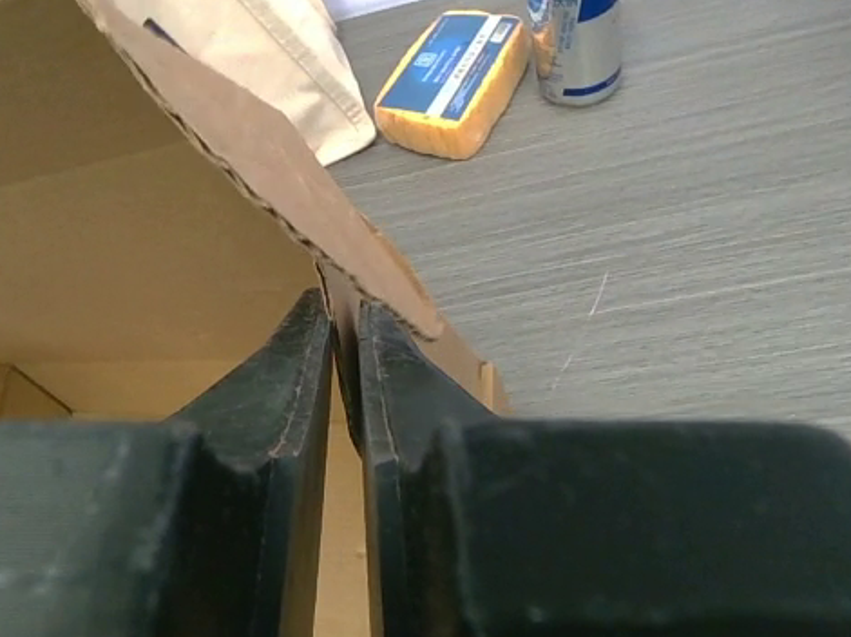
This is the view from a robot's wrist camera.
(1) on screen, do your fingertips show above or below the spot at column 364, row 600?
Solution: above
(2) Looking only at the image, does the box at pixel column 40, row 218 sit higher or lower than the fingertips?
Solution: higher
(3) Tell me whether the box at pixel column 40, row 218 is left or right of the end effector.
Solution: left
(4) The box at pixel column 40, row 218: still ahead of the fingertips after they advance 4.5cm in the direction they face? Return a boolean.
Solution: false
